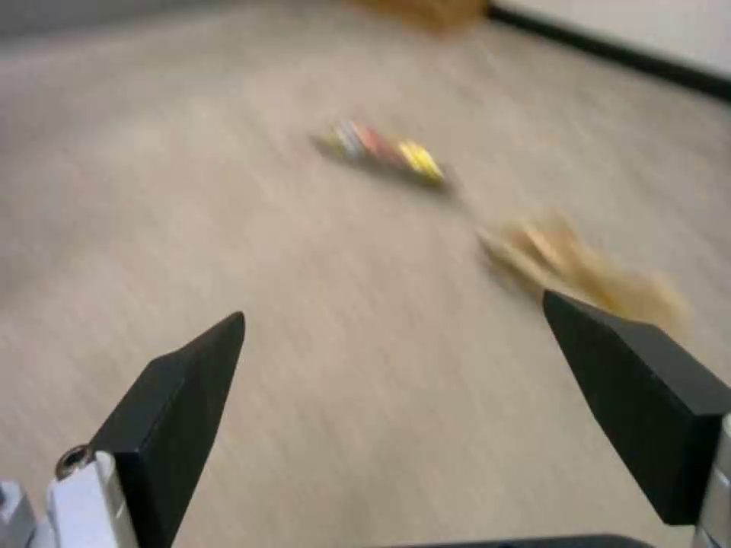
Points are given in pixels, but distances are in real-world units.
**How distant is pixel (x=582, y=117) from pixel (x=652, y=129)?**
Taking depth into account, pixel (x=652, y=129) and pixel (x=582, y=117) are 15.5 centimeters apart.

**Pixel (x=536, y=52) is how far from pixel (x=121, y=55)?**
Going straight from pixel (x=121, y=55) to pixel (x=536, y=52) covers 95.3 centimeters.

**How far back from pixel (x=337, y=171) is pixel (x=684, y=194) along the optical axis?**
Behind pixel (x=337, y=171), at a greater camera distance, sits pixel (x=684, y=194), by 9.5 centimeters.

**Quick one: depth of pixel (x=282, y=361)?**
In this image, the depth of pixel (x=282, y=361) is roughly 30.1 centimeters.

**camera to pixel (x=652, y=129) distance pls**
From the viewpoint of this photo, pixel (x=652, y=129) is 75.2 centimeters away.

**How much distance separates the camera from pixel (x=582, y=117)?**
Pixel (x=582, y=117) lies at roughly 73.5 centimeters from the camera.

